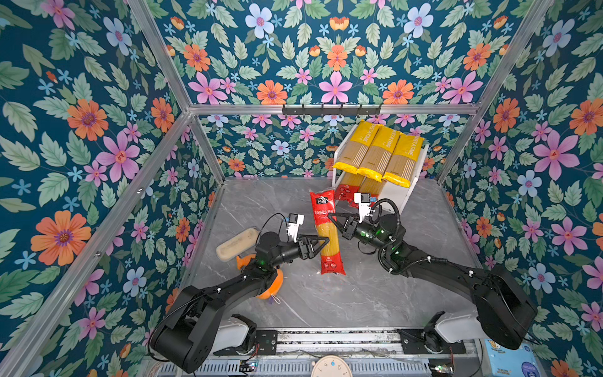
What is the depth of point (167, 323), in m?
0.434
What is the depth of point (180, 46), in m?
0.786
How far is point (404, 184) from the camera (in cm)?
73.4
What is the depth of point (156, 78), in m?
0.800
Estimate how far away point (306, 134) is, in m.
1.068
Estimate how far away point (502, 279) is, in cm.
44.8
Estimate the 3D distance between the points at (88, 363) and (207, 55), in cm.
95.6
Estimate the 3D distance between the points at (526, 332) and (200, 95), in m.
1.192
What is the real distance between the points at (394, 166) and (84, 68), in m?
0.880
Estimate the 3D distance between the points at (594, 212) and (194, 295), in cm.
95.4
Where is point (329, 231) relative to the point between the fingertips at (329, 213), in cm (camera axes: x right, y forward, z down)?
0.0, -0.1, 5.9
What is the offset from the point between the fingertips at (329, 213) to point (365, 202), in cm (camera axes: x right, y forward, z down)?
10.5, -5.7, -3.4
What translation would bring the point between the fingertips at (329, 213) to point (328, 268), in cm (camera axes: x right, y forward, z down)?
-0.3, 2.4, 18.6
